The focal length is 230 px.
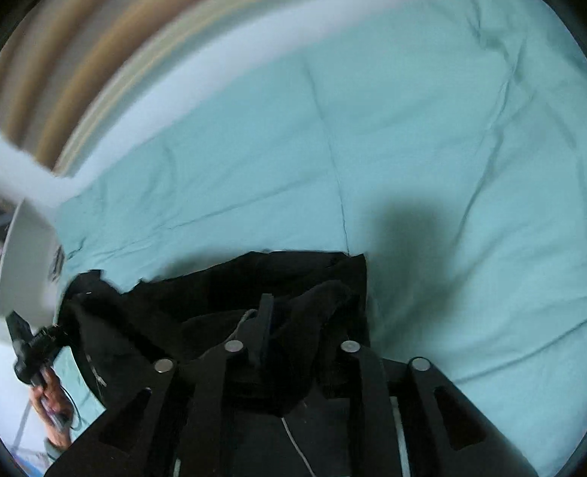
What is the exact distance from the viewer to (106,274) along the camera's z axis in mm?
526

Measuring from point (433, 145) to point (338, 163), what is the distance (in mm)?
159

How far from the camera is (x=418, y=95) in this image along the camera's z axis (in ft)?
0.968

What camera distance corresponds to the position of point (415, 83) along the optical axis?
296 mm

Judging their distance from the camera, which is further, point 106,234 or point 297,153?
point 106,234

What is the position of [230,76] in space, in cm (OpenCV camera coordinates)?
(-17.5, -45.8, 52.3)

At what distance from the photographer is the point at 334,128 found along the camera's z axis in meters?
0.376

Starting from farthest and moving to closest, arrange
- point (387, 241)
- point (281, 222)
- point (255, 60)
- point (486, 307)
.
point (255, 60)
point (281, 222)
point (387, 241)
point (486, 307)

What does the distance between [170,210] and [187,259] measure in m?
0.157

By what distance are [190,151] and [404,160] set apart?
487 millimetres

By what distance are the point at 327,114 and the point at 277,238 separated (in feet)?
0.806

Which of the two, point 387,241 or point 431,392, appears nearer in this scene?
point 431,392

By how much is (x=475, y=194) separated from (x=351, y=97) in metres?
0.271

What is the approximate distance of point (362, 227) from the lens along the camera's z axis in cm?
31.1

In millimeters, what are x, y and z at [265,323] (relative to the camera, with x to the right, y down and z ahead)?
(-12, 36, 93)

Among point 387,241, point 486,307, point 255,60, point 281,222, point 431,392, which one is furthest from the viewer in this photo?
point 255,60

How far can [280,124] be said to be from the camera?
1.401 ft

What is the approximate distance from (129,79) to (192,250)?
0.552m

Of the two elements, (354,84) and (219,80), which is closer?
(354,84)

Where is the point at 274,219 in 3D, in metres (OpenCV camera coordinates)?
(-0.032, -0.032, 0.383)

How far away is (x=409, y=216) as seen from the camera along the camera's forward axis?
27.9 cm

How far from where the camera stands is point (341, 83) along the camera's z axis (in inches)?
14.47

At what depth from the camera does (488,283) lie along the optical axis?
0.200 meters
